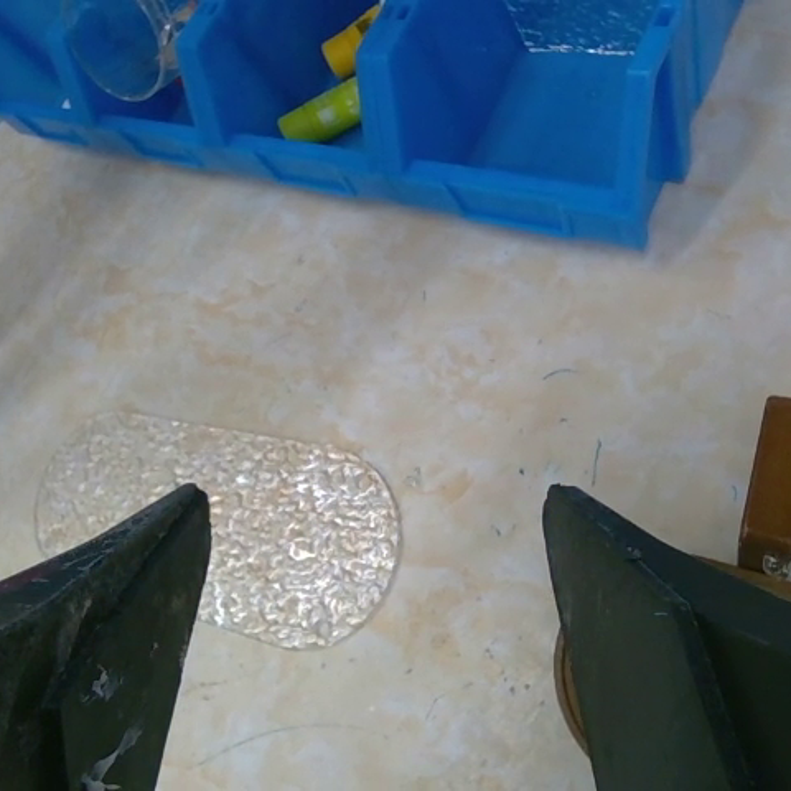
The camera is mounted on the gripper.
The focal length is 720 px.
Going 30 inches along the direction the fingers point: short of the blue bin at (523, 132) still? -> No.
Which way should the end effector shift to line up with the blue bin, left or right? -> Right.
